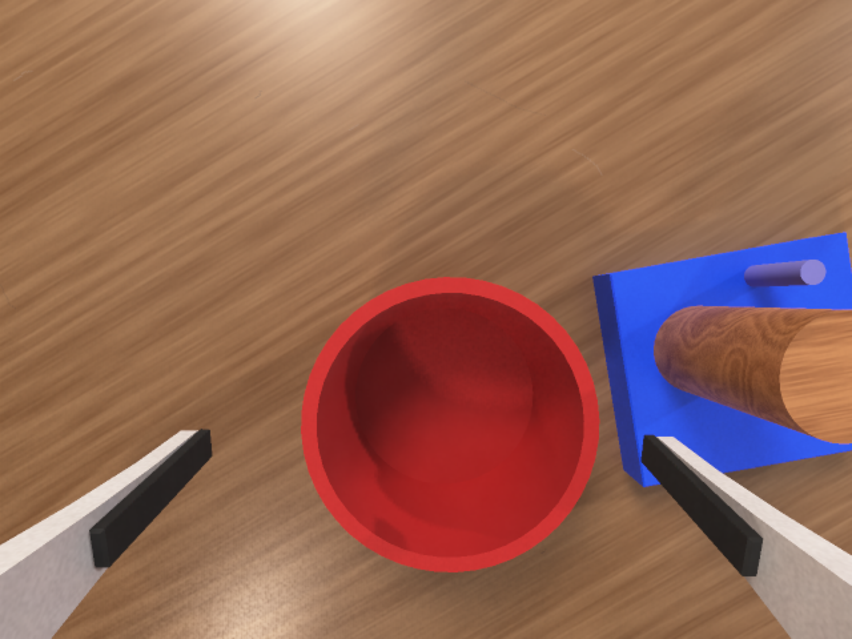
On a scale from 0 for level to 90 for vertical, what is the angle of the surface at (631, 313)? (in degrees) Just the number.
0
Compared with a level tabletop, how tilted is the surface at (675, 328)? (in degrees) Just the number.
90
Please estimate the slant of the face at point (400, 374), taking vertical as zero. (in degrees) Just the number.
90
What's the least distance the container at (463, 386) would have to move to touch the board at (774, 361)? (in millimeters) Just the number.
22
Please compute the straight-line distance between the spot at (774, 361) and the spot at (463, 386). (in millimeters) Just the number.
90
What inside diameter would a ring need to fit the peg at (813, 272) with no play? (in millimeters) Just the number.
7
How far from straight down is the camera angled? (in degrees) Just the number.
3
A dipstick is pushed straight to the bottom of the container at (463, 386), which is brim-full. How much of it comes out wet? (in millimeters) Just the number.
39
